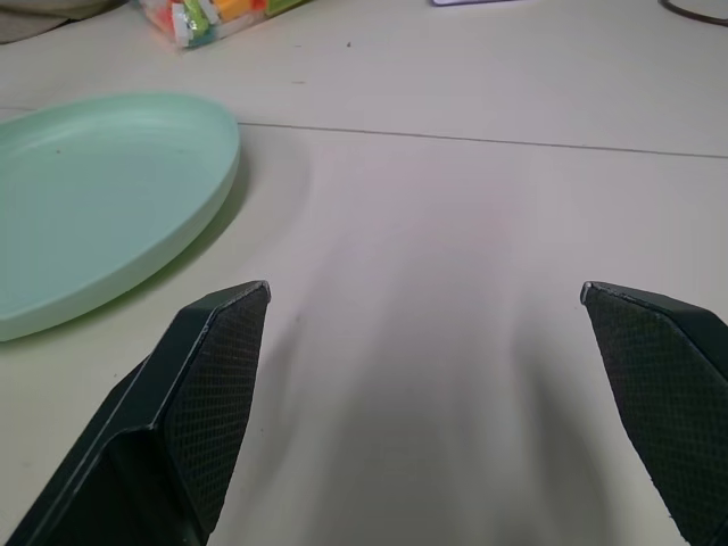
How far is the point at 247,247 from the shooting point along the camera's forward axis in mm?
201

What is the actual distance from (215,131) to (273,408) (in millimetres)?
167

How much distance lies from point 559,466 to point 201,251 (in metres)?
0.161

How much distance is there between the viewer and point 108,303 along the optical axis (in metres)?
0.184

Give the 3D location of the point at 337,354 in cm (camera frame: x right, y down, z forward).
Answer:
(-0.7, 2.8, 15.5)

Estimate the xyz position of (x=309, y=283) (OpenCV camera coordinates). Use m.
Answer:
(-0.019, 0.004, 0.180)

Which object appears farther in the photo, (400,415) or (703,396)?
(400,415)

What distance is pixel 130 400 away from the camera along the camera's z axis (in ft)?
0.200

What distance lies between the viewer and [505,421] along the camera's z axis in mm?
130

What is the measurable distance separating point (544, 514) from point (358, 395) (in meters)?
0.060

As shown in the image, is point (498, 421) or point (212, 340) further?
point (498, 421)

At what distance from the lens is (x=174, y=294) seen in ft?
0.608

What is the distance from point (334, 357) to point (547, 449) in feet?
0.232

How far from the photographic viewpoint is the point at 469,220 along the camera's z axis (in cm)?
19.7

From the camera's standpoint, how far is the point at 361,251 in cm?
19.1

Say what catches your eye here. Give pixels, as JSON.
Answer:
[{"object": "plate", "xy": [102, 193]}]

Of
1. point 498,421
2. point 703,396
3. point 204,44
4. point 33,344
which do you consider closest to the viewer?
point 703,396

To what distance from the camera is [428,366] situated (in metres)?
0.147
